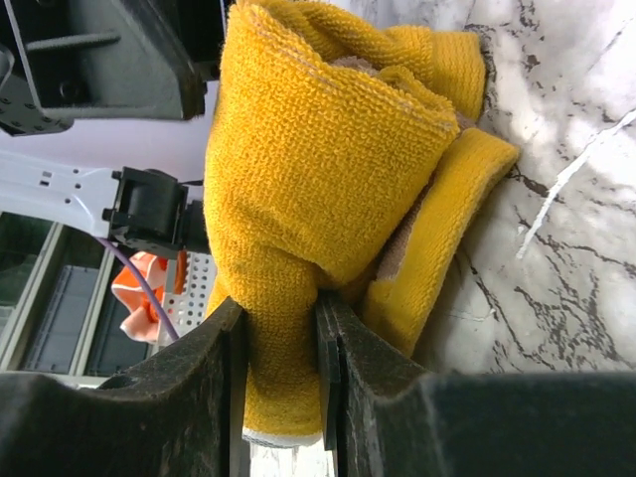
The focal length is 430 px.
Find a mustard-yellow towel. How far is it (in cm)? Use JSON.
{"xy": [335, 138], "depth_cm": 10.2}
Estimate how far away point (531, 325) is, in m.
0.092
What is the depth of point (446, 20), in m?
0.144
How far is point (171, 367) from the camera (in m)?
0.079
